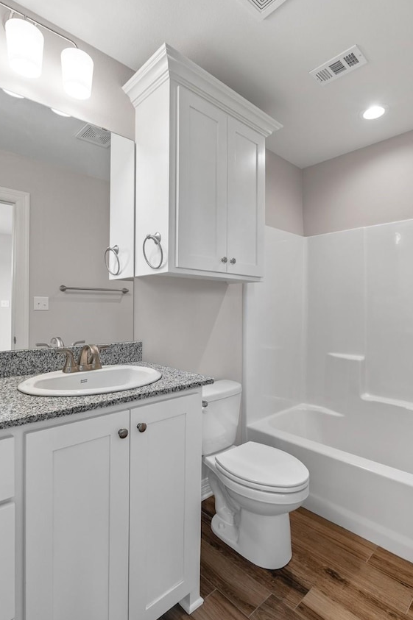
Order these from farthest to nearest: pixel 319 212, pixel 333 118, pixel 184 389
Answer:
1. pixel 319 212
2. pixel 333 118
3. pixel 184 389

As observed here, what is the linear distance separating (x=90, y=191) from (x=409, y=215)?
2.10m

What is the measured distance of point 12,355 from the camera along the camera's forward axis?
53.8 inches

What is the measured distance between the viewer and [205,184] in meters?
1.64

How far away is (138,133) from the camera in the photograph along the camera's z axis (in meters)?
1.70

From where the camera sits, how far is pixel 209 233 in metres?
1.67

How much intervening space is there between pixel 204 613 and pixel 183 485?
560mm

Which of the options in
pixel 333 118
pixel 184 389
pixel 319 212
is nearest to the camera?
pixel 184 389

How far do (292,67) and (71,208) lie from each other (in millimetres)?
1361

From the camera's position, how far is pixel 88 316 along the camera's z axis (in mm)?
1566

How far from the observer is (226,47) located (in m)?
1.61

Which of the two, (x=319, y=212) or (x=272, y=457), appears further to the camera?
(x=319, y=212)

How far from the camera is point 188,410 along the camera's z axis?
131cm

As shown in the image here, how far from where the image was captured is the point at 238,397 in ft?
6.64

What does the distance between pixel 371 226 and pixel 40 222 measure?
2212 millimetres

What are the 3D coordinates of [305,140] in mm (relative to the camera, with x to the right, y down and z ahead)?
(741, -1261, 2474)

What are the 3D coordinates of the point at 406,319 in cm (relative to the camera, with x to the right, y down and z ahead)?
(138, 7, 229)

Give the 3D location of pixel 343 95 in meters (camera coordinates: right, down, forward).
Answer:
(0.81, -1.27, 1.96)

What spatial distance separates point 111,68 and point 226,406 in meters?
1.89

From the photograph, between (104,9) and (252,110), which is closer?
(104,9)

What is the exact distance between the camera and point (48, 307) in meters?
1.46

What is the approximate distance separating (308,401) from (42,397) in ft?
7.38
